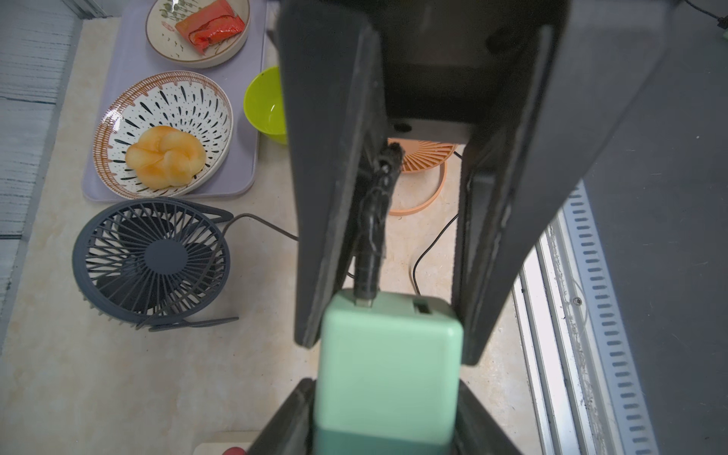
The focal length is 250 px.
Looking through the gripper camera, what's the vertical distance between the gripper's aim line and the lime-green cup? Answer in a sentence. The up/down move of the end effector in its own frame that lines it up with the lime-green cup is 9.6 cm up.
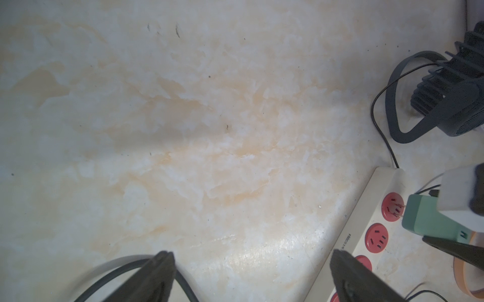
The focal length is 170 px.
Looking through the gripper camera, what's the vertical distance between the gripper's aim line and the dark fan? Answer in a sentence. The up/down move of the end effector in its own frame that lines it up with the dark fan is 6.1 cm up.
